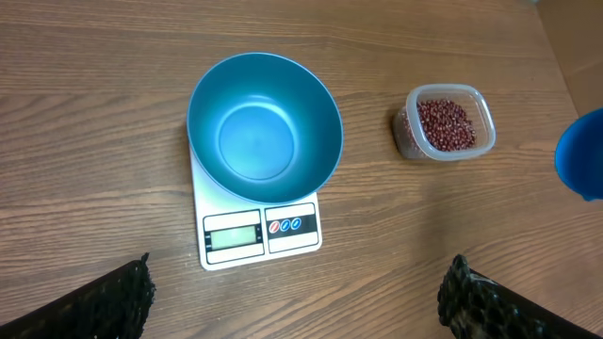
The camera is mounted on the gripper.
How far sideways must you move the gripper to be aligned with the blue scoop at (578, 153) in cm? Count right as positive.
=> +26
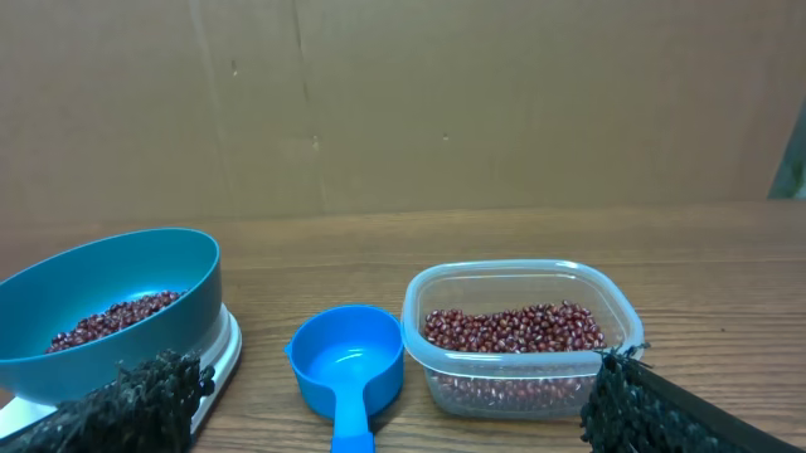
How far sideways must you move the gripper to be aligned with the blue scoop at (345, 346) in cm? Count right as positive.
=> -5
